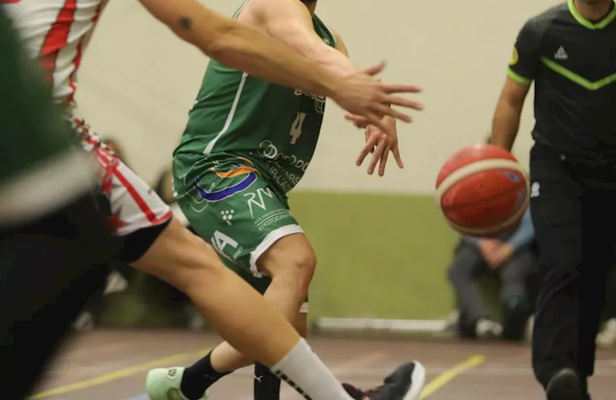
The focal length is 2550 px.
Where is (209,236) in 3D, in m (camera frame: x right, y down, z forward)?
(-0.38, 0.14, 9.84)

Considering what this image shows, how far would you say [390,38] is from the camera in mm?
24991

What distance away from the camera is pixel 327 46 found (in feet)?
28.3

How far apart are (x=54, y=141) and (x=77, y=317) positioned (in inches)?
13.7

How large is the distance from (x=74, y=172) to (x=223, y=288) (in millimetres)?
2536

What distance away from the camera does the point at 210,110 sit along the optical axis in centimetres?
1014

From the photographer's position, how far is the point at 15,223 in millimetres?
4324

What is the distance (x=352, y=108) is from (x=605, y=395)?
322 inches

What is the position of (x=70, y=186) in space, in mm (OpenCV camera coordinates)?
(-411, -23, 4427)

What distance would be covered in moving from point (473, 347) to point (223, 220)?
12124 millimetres

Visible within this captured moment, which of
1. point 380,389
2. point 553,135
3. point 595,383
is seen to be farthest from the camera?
point 595,383

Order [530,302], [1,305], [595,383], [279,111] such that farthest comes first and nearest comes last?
[530,302] > [595,383] > [279,111] > [1,305]

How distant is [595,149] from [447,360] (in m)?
7.26

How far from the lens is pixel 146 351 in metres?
19.8

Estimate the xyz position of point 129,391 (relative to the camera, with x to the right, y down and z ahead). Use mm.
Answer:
(-1023, 1096, 14646)

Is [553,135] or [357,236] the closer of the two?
[553,135]

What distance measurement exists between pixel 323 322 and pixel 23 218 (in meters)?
20.2

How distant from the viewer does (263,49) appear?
649 cm

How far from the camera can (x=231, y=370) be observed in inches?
398

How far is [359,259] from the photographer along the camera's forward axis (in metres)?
24.7

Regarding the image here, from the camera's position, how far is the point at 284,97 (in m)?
10.1

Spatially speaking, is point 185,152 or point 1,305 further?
point 185,152

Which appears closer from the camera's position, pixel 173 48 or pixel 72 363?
pixel 72 363
